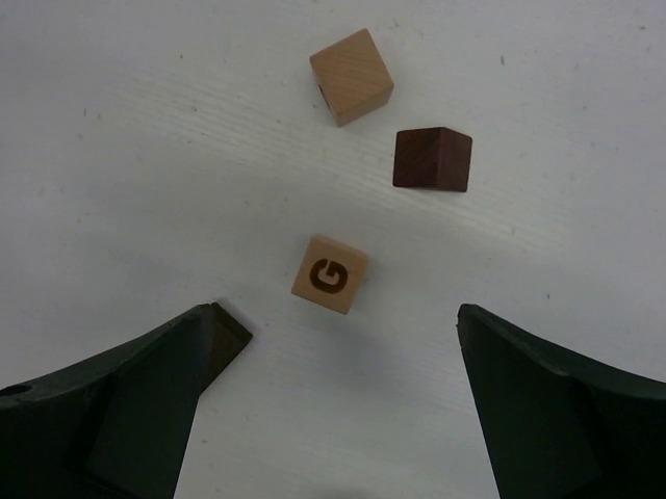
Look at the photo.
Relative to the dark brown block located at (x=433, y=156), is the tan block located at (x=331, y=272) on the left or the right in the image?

Left

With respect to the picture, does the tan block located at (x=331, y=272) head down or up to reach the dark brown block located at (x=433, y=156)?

Up

